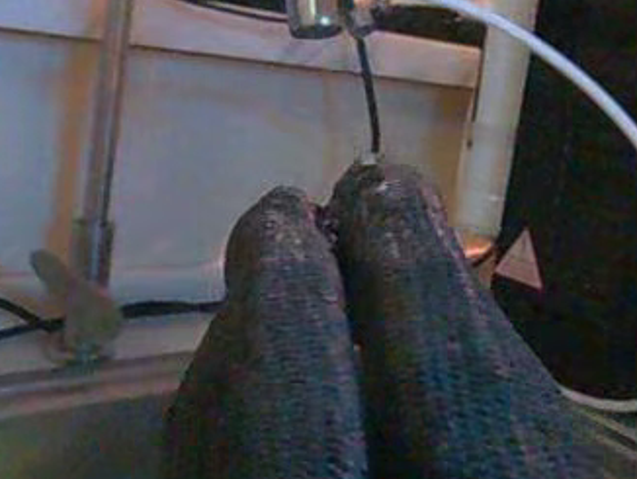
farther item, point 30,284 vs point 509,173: point 509,173
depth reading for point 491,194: 25 inches
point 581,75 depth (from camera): 15 inches
